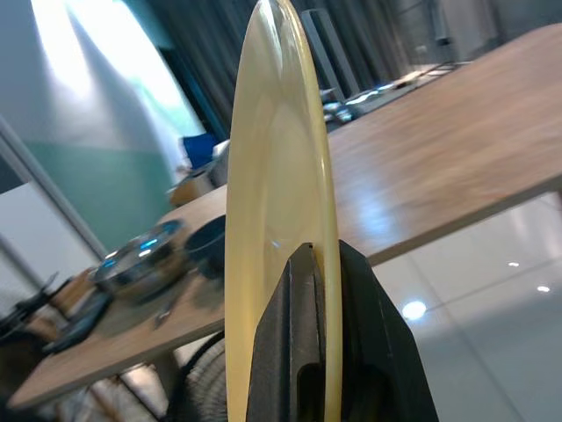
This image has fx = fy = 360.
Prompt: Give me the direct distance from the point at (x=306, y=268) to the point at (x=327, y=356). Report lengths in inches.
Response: Roughly 1 inch

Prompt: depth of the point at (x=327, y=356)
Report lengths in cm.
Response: Roughly 6 centimetres

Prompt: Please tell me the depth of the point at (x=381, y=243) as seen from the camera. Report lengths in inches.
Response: Roughly 14 inches

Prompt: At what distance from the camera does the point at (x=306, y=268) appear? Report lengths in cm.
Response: Roughly 9 centimetres

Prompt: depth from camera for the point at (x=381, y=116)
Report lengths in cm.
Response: Roughly 78 centimetres

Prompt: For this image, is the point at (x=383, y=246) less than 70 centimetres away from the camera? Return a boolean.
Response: True

